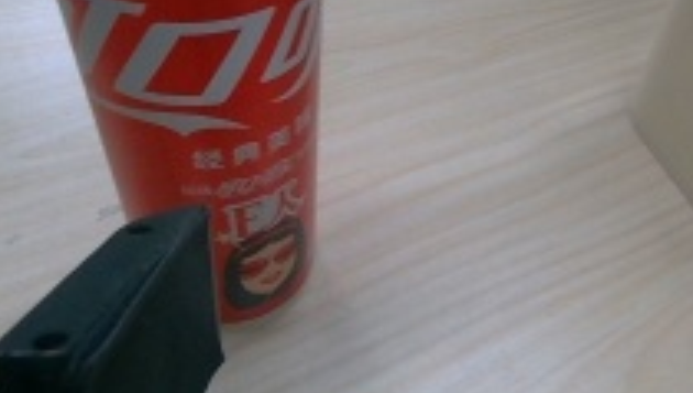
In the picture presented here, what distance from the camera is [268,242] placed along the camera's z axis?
20.1 centimetres

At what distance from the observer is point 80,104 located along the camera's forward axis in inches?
11.46

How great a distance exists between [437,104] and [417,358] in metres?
0.117

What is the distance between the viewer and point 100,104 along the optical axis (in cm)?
16.6

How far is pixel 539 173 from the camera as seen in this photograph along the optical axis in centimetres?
28.1

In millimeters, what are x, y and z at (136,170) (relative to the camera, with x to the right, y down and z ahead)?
(-49, -6, 177)

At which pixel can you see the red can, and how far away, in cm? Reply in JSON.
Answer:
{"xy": [189, 51], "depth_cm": 14.3}

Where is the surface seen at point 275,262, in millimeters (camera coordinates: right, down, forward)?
(-20, 19, 211)

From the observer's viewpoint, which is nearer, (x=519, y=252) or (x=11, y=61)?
(x=519, y=252)

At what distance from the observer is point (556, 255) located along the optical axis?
25.6 centimetres

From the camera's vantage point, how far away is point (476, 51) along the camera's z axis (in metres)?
0.325

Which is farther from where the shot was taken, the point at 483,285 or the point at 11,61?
the point at 11,61

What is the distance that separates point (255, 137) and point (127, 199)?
48 mm

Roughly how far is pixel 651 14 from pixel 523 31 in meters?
0.074

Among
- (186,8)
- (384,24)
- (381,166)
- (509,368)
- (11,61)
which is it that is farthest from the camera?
(384,24)

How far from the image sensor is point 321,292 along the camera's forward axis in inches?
9.54

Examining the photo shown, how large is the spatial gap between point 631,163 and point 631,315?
0.074 m

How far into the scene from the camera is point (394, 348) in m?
0.231
